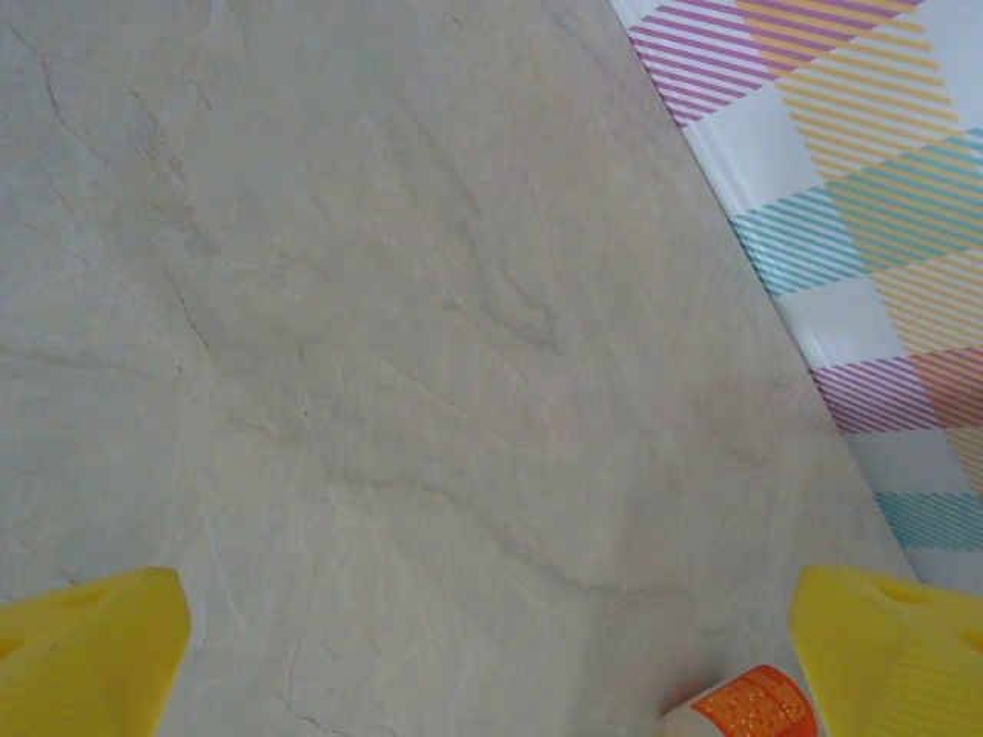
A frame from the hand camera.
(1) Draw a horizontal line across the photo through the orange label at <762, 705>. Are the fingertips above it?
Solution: Yes.
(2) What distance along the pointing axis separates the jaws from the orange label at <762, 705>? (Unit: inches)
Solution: 6.8 in.
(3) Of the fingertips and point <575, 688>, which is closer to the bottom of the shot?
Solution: Point <575, 688>.
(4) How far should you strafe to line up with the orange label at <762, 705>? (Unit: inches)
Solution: 6.8 in right.
